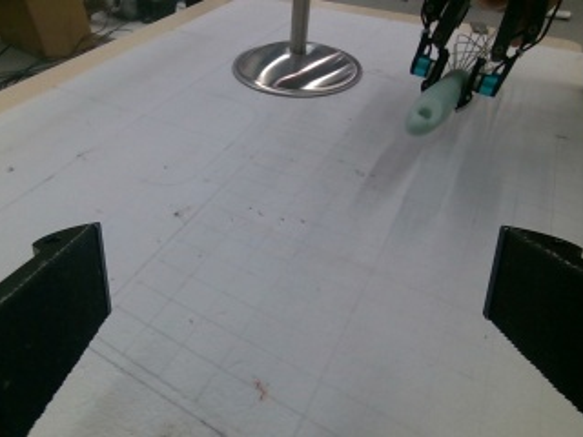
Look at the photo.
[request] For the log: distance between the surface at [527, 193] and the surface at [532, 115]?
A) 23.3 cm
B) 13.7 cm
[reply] B) 13.7 cm
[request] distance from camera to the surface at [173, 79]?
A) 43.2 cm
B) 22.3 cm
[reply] A) 43.2 cm
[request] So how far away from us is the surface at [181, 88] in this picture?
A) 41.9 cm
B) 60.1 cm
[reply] A) 41.9 cm
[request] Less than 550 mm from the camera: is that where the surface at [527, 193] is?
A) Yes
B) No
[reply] A) Yes
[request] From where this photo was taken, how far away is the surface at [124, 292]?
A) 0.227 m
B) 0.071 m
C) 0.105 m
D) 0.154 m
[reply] A) 0.227 m
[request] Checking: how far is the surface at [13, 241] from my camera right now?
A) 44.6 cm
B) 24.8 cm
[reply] B) 24.8 cm
